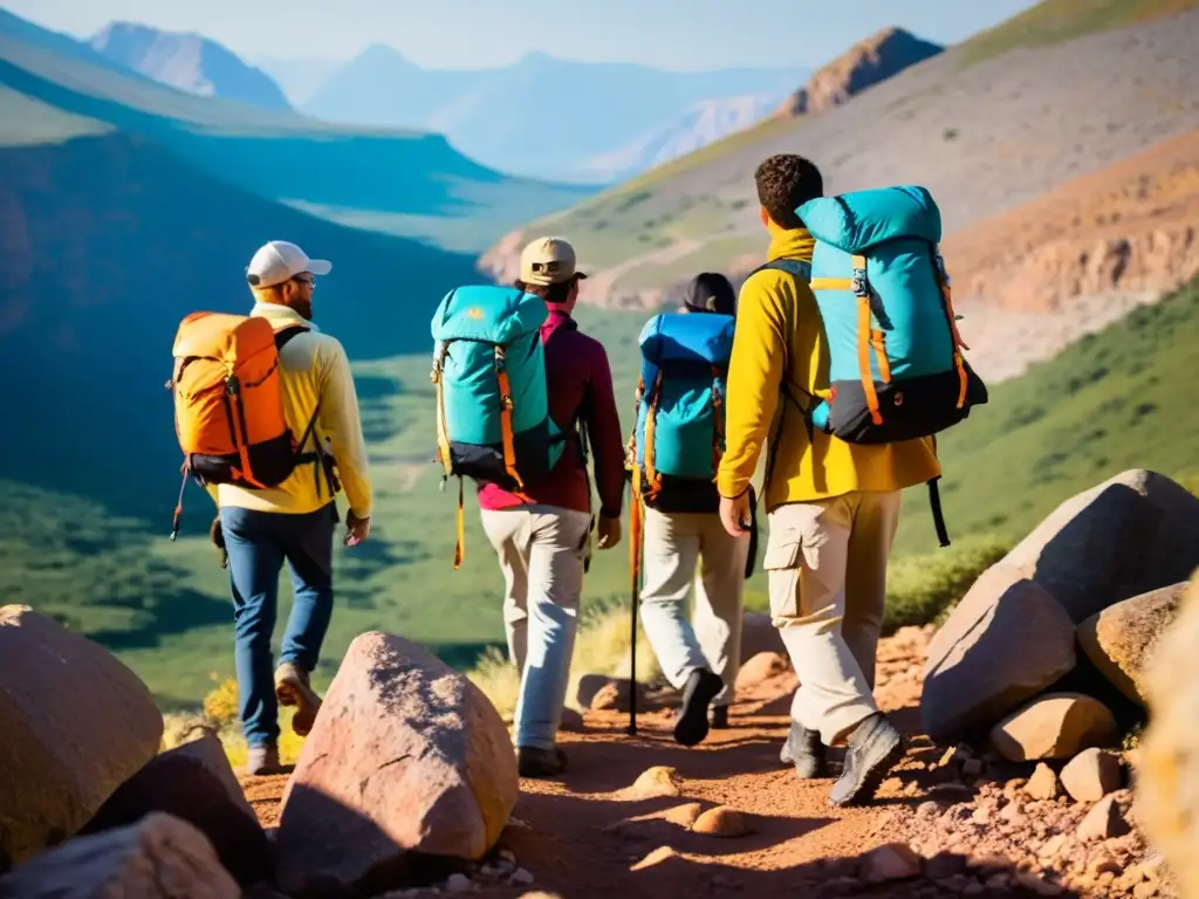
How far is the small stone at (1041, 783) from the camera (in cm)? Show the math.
Opposite edges: (1041, 761), (1041, 800)
True size ≈ 12.6 cm
Size in the image = 800 - 761 = 39 px
Focal length ≈ 1390 px
Distance from the camera = focal length * true size / size in the image = 1390 * 12.6 / 39 = 449.1 cm
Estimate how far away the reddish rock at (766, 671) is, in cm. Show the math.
Opposite edges: (738, 682), (787, 659)
True size ≈ 32.0 cm
Size in the image = sqrt((787 - 738)^2 + (682 - 659)^2) = 54 px
Distance from the camera = focal length * true size / size in the image = 1390 * 32.0 / 54 = 823.7 cm
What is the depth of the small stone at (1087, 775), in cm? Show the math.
Opposite edges: (1060, 774), (1121, 774)
True size ≈ 19.3 cm
Size in the image = 1121 - 1060 = 61 px
Distance from the camera = focal length * true size / size in the image = 1390 * 19.3 / 61 = 439.8 cm
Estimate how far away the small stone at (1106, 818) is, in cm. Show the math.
Opposite edges: (1076, 835), (1123, 814)
True size ≈ 14.6 cm
Size in the image = sqrt((1123 - 1076)^2 + (835 - 814)^2) = 51 px
Distance from the camera = focal length * true size / size in the image = 1390 * 14.6 / 51 = 397.9 cm
